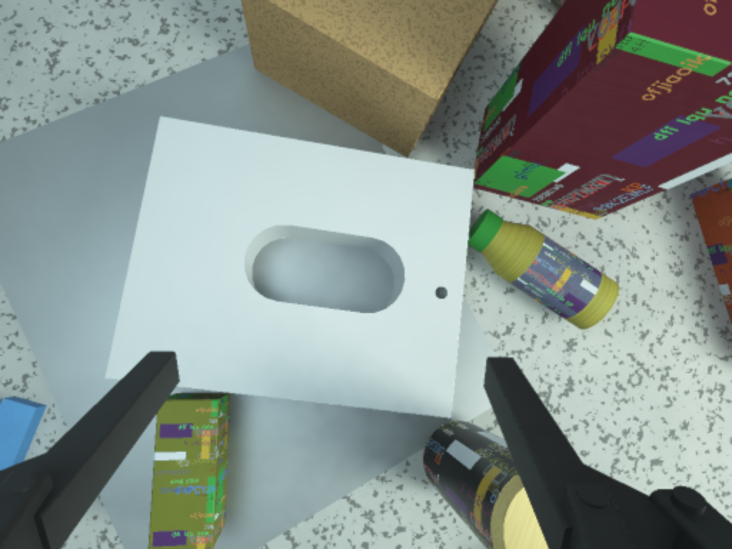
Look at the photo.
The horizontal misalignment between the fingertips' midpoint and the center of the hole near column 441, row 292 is 9.1cm.
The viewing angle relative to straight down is 11 degrees.
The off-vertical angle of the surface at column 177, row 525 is 90 degrees.
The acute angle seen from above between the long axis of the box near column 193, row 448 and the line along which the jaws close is 89 degrees.
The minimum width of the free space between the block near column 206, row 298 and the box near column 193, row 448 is 0.4cm.
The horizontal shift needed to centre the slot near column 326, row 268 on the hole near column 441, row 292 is 7.9cm.
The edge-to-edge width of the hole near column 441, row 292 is 0.9cm.
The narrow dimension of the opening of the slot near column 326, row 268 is 5.1cm.
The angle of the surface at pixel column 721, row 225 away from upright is 0 degrees.
